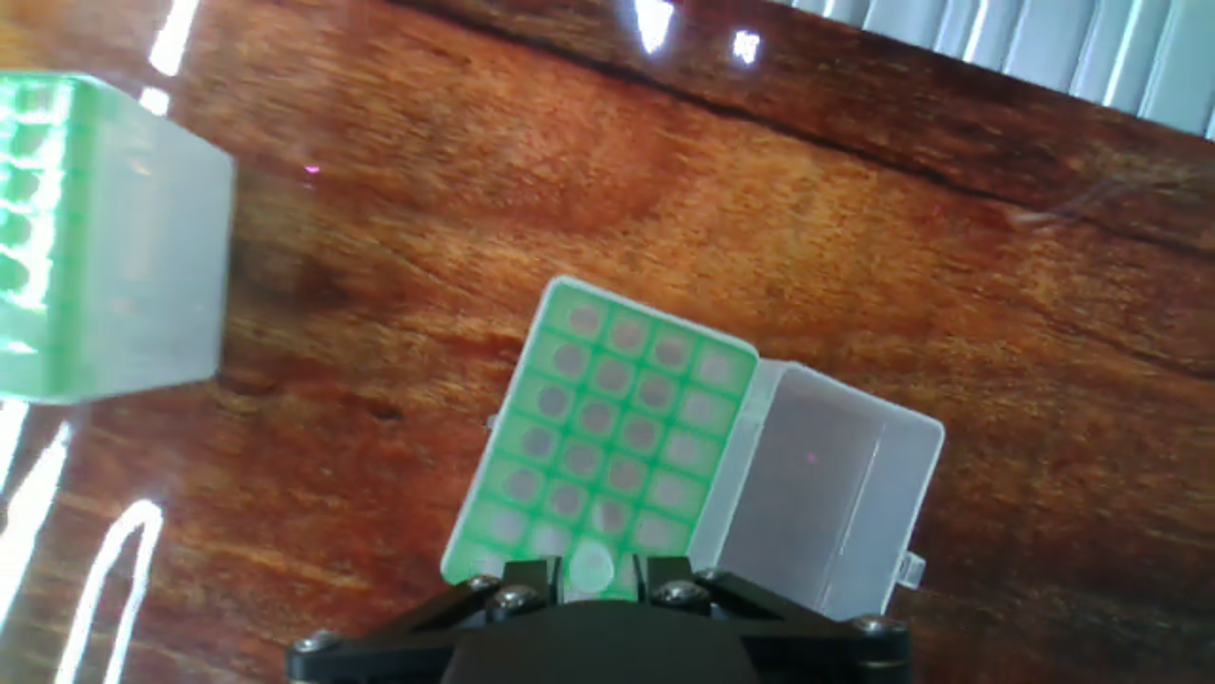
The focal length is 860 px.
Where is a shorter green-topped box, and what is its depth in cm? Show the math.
Pixel: (116, 183)
Edge pixels: (117, 92), (117, 394)
Apparent size = 394 - 92 = 302 px
Real size ~ 12.2 cm
Depth = focal length * real size / apparent size = 860 * 12.2 / 302 = 34.7 cm
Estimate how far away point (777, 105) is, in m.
0.461
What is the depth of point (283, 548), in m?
0.455
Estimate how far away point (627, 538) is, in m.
0.322
